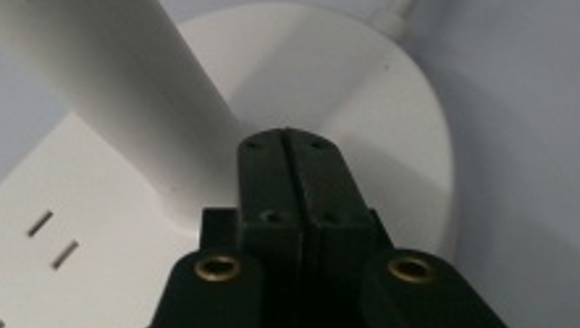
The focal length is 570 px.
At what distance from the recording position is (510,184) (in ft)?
0.464

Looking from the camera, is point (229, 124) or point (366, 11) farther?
point (366, 11)

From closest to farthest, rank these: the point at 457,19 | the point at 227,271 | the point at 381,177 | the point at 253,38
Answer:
1. the point at 227,271
2. the point at 381,177
3. the point at 253,38
4. the point at 457,19

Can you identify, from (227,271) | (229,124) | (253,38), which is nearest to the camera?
(227,271)

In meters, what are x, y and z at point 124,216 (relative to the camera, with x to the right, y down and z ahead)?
(-0.038, 0.012, 0.129)

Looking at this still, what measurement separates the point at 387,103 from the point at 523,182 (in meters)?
0.041

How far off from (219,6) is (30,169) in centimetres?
8.6

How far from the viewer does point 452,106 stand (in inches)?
6.09

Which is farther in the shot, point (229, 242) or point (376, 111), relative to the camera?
point (376, 111)

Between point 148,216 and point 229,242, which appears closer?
point 229,242

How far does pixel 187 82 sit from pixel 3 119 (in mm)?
138

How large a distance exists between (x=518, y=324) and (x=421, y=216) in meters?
0.038

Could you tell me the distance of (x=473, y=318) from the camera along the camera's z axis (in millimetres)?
62

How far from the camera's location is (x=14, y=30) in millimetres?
69

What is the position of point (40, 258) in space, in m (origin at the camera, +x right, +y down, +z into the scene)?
(-0.059, 0.022, 0.130)

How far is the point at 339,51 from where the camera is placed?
0.441ft

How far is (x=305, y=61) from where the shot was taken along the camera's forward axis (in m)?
0.135

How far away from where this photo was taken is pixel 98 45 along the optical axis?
0.248ft

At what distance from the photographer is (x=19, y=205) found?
0.139 meters

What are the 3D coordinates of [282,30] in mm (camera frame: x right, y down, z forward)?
(-2, -33, 141)

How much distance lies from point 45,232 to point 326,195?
0.276ft

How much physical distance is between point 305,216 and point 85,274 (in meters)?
0.071

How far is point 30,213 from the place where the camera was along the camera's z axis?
0.136 m
